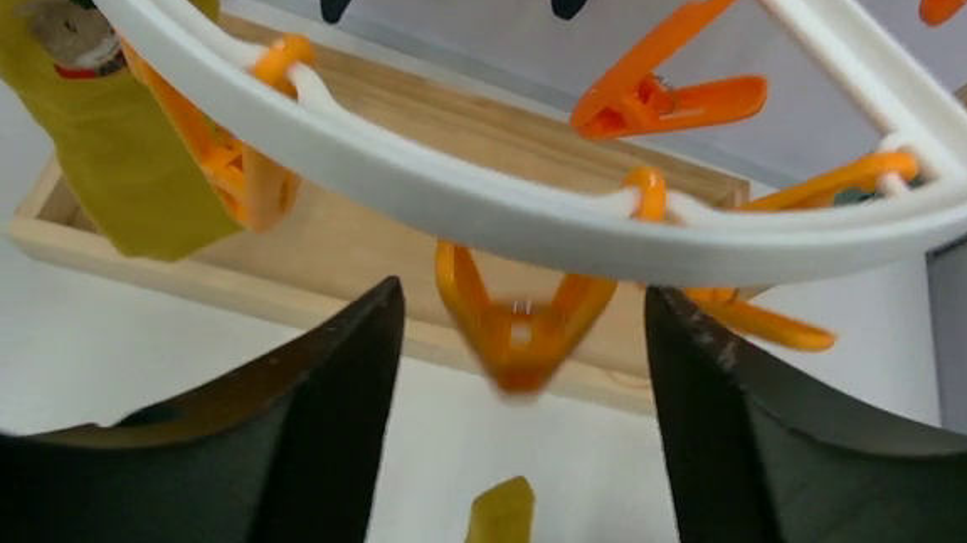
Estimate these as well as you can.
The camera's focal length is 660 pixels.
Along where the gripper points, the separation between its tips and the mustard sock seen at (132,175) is 11.7 cm.
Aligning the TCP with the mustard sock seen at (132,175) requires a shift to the left.
